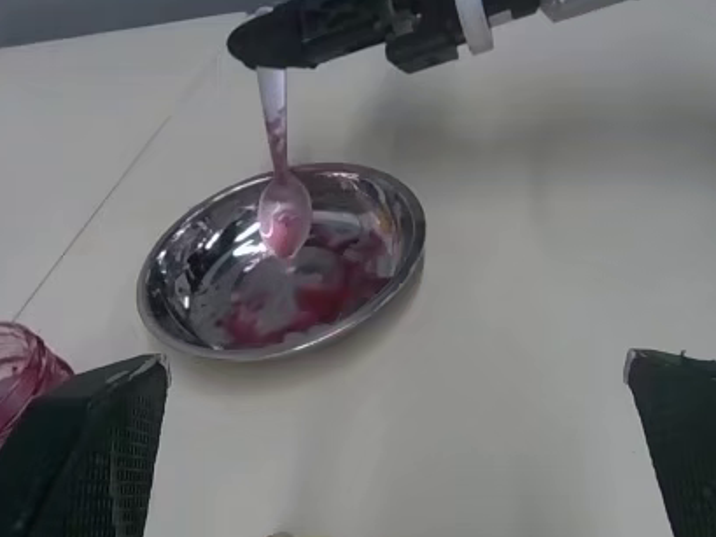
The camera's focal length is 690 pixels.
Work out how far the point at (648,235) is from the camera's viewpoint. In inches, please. 12.5 in.
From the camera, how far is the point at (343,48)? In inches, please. 12.4 in.
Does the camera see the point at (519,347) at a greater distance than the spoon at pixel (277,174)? No.
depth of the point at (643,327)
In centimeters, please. 27.8 cm.
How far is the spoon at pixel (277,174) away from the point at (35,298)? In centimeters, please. 16.1 cm.
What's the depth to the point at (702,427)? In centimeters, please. 8.3 cm.
